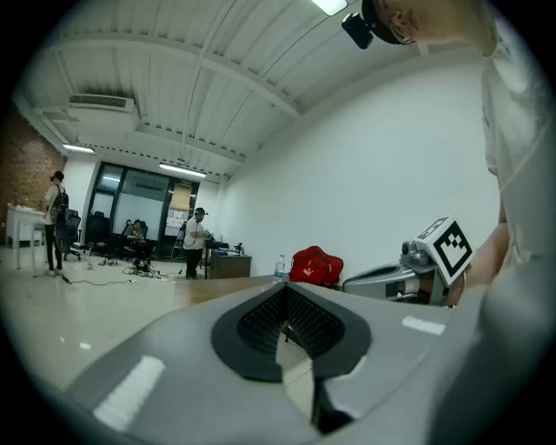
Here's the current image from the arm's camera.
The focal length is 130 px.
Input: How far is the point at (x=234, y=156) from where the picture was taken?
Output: 2.69 meters.
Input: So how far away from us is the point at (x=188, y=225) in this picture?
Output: 2.31 meters.
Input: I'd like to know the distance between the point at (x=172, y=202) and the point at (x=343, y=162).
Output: 4.34 meters.
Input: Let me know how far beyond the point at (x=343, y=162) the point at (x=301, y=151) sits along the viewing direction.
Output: 0.43 meters.
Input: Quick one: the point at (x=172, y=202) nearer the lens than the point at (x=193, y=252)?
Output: Nope.
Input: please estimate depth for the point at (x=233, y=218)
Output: 2.74 meters.
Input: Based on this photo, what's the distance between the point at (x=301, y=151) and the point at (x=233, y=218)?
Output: 1.98 meters.
